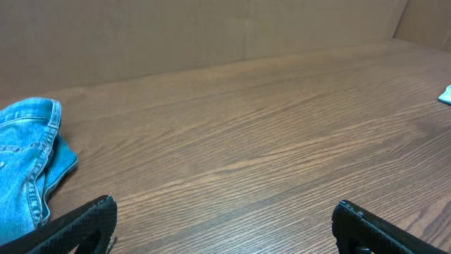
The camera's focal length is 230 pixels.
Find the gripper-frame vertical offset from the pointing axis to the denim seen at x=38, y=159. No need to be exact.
down: 3 inches
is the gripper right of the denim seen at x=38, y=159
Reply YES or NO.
YES
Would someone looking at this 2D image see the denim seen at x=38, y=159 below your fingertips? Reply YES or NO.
NO
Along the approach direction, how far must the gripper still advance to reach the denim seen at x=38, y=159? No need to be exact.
6 inches
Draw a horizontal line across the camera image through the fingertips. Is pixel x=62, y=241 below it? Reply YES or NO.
YES
